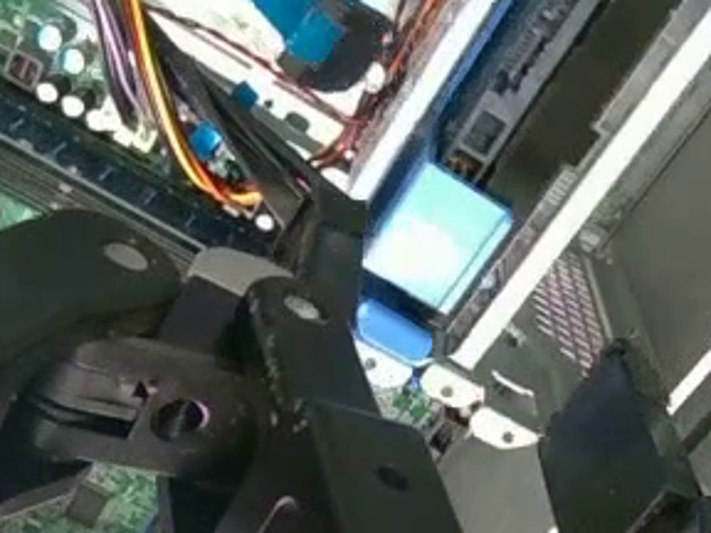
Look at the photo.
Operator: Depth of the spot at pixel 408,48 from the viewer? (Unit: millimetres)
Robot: 270
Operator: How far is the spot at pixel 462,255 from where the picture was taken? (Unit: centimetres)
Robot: 20.4
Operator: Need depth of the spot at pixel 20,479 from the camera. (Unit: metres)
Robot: 0.093
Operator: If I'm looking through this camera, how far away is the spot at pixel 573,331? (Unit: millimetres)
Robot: 271
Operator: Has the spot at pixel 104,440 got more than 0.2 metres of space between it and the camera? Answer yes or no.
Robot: no
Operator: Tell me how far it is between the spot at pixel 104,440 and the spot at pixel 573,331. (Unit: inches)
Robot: 7.6
